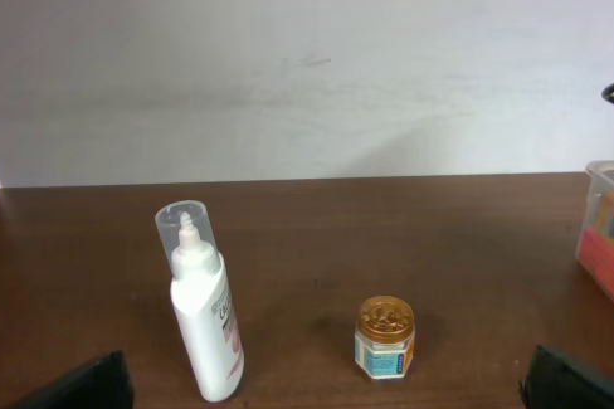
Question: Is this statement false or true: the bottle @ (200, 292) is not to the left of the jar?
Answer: false

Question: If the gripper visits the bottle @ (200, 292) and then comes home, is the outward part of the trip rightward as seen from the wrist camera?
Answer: no

